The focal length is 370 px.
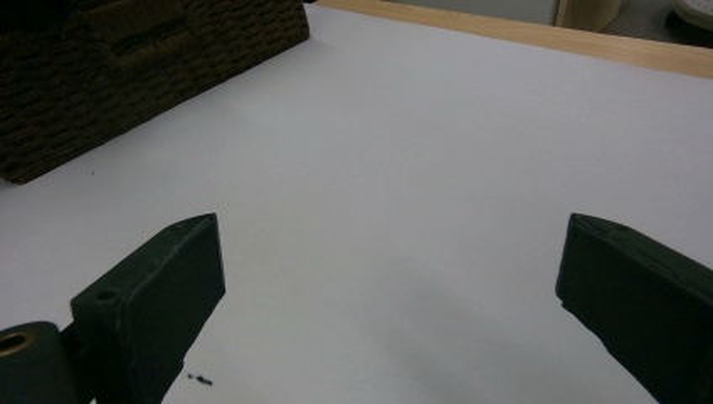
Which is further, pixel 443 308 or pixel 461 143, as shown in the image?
pixel 461 143

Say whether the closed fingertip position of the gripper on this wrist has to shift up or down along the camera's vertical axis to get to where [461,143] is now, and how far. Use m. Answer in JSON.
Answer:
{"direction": "up", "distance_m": 0.051}

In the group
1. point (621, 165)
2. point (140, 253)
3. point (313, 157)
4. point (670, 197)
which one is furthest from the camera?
point (313, 157)

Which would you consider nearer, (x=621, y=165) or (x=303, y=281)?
(x=303, y=281)

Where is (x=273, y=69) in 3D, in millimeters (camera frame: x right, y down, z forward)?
(-100, -159, 440)

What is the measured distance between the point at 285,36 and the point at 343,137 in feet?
0.744

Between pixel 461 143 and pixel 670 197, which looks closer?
pixel 670 197

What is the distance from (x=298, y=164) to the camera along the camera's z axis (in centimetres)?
29.9

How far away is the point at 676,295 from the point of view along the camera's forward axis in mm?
62

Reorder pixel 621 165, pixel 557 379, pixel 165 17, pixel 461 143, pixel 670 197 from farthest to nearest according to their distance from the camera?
1. pixel 165 17
2. pixel 461 143
3. pixel 621 165
4. pixel 670 197
5. pixel 557 379

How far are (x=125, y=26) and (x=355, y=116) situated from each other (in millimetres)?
239

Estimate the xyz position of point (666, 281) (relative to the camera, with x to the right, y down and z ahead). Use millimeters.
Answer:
(55, 14, 64)

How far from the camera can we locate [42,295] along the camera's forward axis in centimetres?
24.6

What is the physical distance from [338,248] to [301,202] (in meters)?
0.054

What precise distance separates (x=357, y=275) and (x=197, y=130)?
0.250 m

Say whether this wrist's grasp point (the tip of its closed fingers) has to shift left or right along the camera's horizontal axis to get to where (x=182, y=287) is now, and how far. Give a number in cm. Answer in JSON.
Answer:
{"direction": "left", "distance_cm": 4.4}

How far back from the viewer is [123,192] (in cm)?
31.3

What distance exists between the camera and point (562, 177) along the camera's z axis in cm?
23.8

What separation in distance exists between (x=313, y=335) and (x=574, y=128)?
23.6cm

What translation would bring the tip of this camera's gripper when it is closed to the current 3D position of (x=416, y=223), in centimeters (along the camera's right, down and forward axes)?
(3.0, 0.7, 12.1)

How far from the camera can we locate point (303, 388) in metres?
0.174

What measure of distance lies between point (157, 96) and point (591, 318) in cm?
43.3

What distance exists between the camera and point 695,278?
0.063m

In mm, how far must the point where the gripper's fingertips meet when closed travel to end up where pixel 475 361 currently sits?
99

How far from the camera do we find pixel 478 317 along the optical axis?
0.183m

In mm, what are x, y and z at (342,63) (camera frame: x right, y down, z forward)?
(-16, -159, 420)

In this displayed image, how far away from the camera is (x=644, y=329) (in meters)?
0.068
